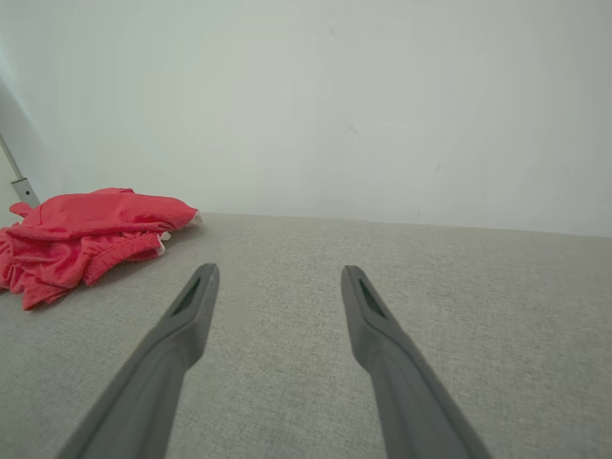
estimated 3D distance, the surface at <342, 70> to the garment at <62, 248>: 0.500 meters.
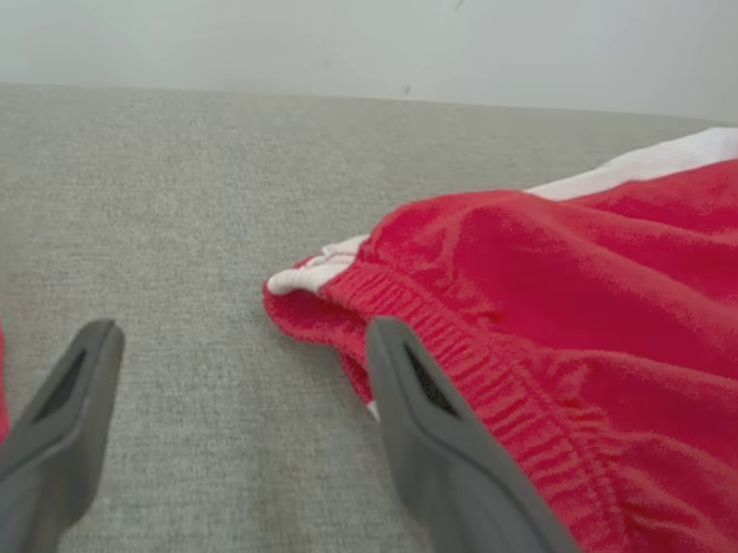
estimated 3D distance, the shorts at <677, 337> to the elastic waistband at <491, 375>: 0.053 meters.
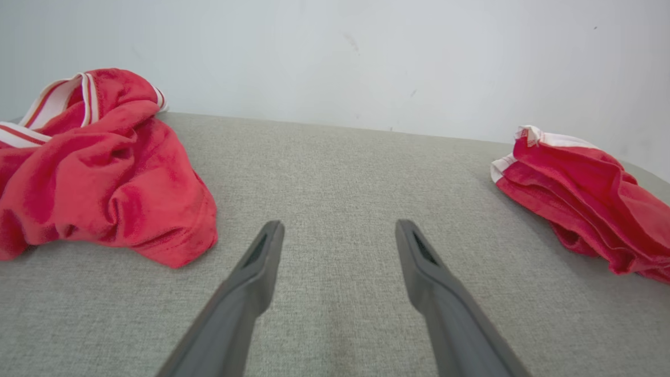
estimated 3D distance, the surface at <558, 177> to the folded garment at <584, 195>: 0.021 meters.
